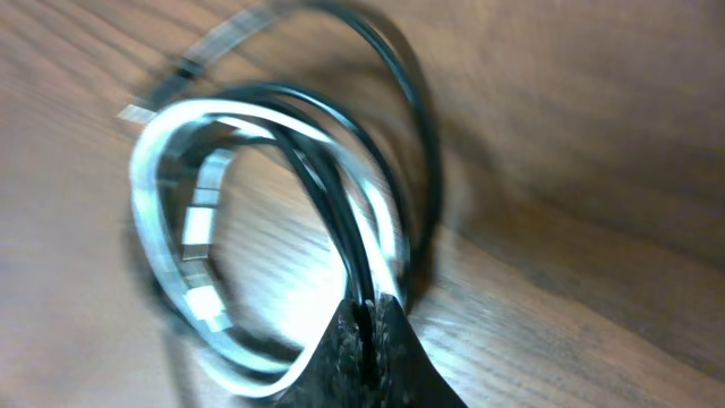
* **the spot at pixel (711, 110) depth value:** 104 millimeters.
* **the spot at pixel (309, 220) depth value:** 151 millimeters.
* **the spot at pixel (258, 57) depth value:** 158 millimeters.
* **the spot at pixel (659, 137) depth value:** 109 millimeters.
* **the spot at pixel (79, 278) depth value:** 203 millimeters.
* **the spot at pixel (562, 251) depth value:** 119 millimeters.
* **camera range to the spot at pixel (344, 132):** 144 millimeters.
